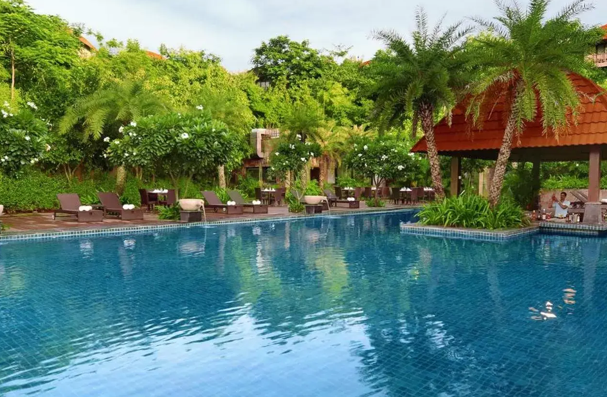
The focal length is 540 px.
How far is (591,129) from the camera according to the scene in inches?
656

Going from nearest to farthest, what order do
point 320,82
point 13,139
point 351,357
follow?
point 351,357
point 13,139
point 320,82

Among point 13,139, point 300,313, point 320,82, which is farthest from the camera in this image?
point 320,82

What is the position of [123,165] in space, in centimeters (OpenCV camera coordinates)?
(-742, -138, 2236)

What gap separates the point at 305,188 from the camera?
89.0 ft

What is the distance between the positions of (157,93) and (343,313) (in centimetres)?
1924

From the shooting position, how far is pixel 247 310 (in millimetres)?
8240

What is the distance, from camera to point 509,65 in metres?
16.2

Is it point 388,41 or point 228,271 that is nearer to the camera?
point 228,271

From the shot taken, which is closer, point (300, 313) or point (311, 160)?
point (300, 313)

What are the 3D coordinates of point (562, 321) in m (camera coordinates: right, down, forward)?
(3.68, 1.73, 7.46)

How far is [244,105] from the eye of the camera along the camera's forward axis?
98.2ft

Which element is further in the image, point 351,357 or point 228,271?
point 228,271

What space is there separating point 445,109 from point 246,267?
10438 mm

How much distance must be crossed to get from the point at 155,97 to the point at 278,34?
18679mm

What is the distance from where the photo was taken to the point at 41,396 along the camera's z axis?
522 cm

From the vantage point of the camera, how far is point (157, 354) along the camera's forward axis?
20.9 feet

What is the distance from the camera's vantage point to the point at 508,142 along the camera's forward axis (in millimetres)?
17120

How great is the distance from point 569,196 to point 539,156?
19.2ft

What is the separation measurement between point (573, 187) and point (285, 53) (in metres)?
22.1

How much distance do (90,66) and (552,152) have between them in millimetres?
23146

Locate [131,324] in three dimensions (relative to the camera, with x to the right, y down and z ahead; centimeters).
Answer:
(-238, 175, 752)

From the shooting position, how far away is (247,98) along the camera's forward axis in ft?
117
